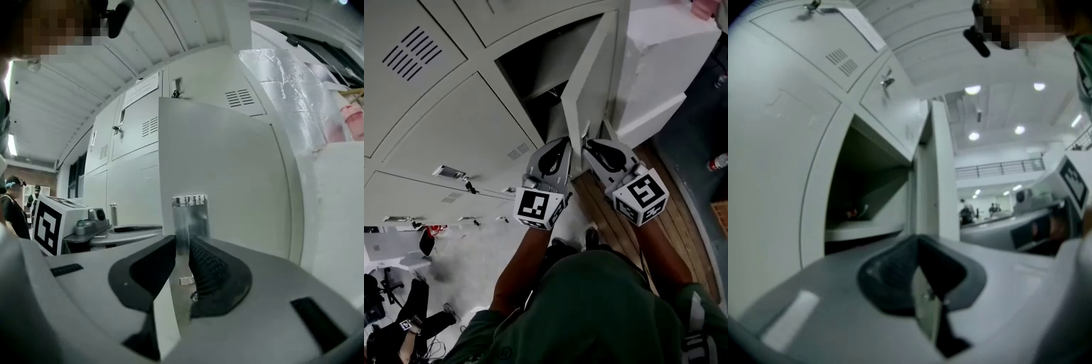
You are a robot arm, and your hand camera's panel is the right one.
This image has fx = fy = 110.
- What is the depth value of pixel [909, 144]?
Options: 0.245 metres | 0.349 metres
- 0.349 metres
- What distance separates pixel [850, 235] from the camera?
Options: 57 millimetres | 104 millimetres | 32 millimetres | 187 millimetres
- 187 millimetres
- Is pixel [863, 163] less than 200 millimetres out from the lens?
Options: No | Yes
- No
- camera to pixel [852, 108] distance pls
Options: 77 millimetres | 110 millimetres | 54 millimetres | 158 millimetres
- 158 millimetres
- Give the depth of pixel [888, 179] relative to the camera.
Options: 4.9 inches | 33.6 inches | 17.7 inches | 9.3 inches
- 17.7 inches
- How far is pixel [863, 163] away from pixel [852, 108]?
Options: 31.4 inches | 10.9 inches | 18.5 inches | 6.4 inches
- 10.9 inches
